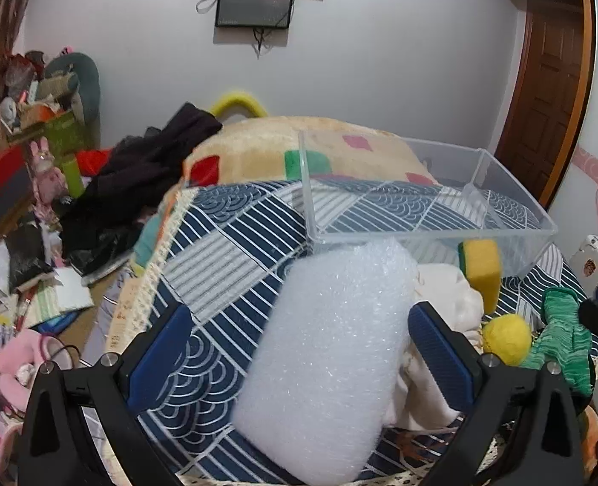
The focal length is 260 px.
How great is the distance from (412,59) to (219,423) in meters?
1.90

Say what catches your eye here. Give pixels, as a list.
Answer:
- clear bin (428, 202)

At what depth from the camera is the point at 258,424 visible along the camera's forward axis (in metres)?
0.10

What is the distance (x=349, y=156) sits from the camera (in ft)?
0.93

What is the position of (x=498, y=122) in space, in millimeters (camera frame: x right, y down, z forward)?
(1749, -1029, 1607)

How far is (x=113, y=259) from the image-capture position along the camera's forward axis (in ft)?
1.63

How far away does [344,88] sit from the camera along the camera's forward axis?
1.38 m

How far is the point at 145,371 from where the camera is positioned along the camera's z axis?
0.07 m

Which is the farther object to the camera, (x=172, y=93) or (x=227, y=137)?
(x=172, y=93)

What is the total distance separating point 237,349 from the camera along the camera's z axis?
0.554ft

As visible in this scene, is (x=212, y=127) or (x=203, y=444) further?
(x=212, y=127)

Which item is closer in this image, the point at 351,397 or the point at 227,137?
the point at 351,397

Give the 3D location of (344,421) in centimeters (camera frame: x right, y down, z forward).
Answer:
(1.8, 7.1, 8.5)

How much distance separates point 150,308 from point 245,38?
4.868 feet

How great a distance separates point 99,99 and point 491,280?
1.80 metres

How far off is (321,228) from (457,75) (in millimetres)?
1969

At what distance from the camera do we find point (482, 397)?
50 mm

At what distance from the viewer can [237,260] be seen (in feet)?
0.74
